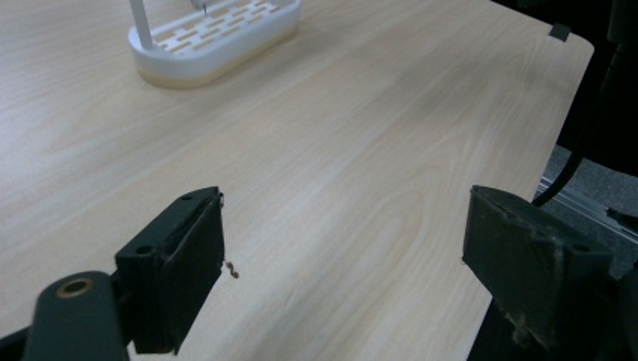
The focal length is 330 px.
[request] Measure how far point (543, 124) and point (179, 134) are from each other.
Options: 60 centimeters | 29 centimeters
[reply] 29 centimeters
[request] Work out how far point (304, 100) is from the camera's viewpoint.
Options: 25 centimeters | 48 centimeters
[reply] 25 centimeters
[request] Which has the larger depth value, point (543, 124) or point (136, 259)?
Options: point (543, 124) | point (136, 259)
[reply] point (543, 124)
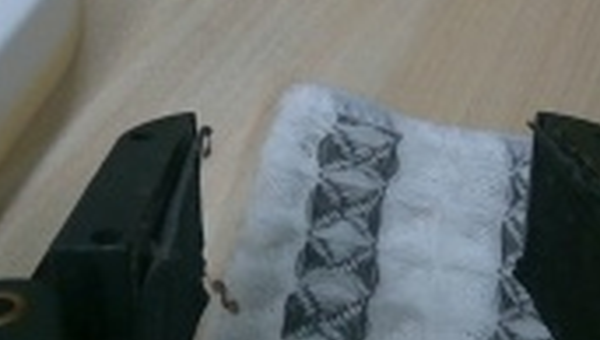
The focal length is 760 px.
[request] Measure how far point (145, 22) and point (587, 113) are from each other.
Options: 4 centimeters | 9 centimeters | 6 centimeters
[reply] 9 centimeters
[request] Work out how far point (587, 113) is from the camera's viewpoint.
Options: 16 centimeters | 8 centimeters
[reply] 16 centimeters
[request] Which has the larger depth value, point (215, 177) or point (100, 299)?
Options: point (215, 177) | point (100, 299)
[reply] point (215, 177)
